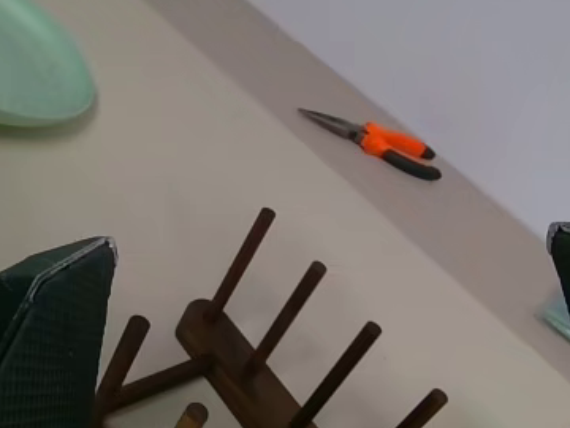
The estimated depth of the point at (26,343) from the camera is 2.7 inches.
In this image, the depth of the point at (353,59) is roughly 28.5 inches.
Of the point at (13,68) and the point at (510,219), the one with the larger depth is the point at (510,219).
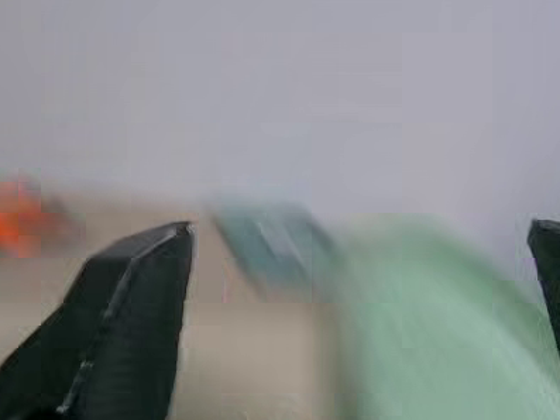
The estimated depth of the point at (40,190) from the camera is 19.8 inches.
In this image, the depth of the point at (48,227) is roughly 18.2 inches.
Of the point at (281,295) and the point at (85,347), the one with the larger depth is the point at (281,295).
